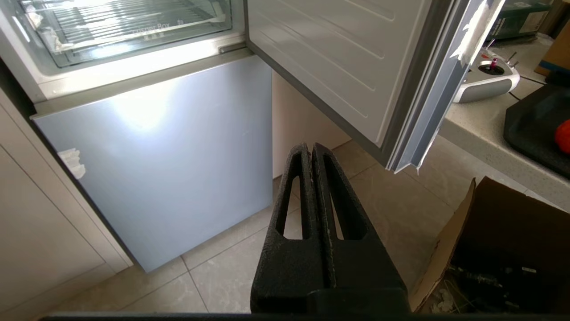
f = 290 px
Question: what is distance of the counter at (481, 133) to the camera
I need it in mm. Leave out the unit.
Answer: 509

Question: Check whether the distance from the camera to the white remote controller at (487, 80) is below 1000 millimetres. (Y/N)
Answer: Y

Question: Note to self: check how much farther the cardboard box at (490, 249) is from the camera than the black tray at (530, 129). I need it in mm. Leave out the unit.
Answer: 652

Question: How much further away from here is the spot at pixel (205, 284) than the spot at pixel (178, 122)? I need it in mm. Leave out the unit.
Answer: 321

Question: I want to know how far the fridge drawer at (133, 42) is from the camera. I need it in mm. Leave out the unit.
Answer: 719

